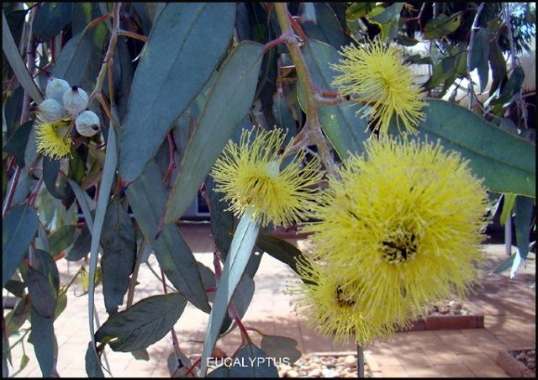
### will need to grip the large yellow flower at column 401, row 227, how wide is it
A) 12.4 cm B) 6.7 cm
B

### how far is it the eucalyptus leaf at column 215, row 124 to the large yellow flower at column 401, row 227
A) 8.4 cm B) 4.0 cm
A

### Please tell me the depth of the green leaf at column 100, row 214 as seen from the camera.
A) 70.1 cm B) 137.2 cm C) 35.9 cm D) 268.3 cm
C

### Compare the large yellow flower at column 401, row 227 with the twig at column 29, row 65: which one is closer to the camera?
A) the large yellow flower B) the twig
A

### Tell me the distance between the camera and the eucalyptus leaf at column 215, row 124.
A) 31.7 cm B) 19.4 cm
A

